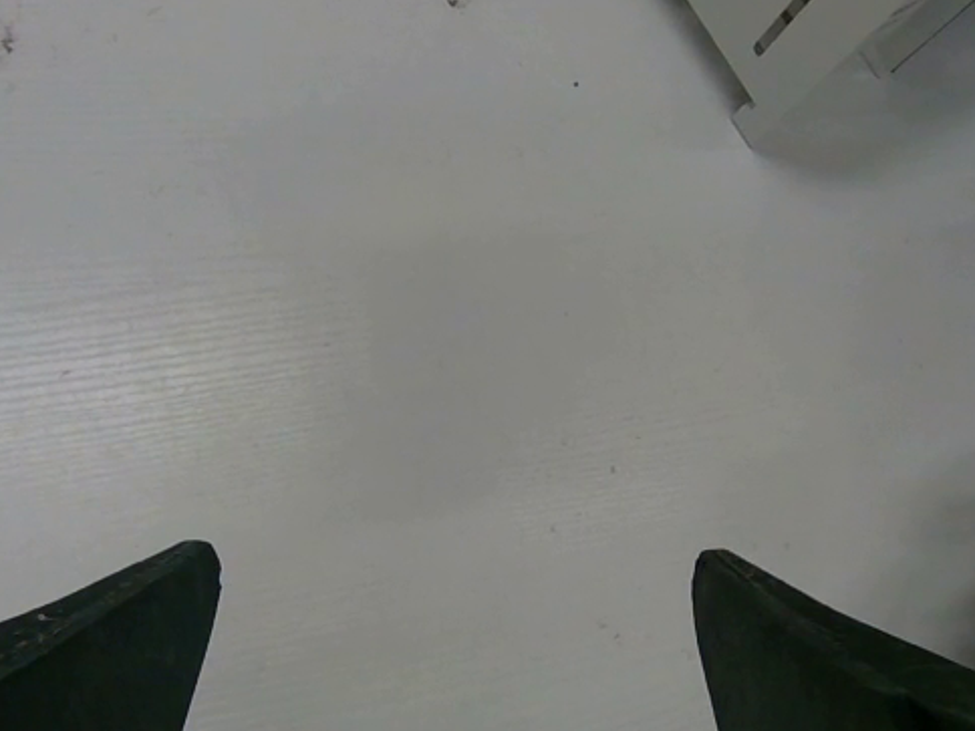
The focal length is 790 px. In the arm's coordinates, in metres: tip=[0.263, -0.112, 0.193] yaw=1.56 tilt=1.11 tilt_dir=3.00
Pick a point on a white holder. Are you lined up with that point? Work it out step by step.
White holder: at (810, 37)
Going straight down, the gripper lands at: (354, 601)
Gap right in the image ≈ 0.180 m
Gap up in the image ≈ 0.242 m
Image right, in the arm's axes = (cos(yaw), sin(yaw)) = (cos(1.56), sin(1.56)) = (0.011, 1.000)
Image up, in the arm's axes = (-sin(yaw), cos(yaw)) = (-1.000, 0.011)
Move = gap right × image right + gap up × image up = 0.180 × (0.011, 1.000) + 0.242 × (-1.000, 0.011) = (-0.240, 0.183) m
Target = tip + move = (0.263, -0.112) + (-0.240, 0.183) = (0.023, 0.071) m
Length of the move = √((-0.240)² + 0.183²) = 0.302 m
Lined up (within 0.02 m)? 0.302 ≥ 0.02, so no
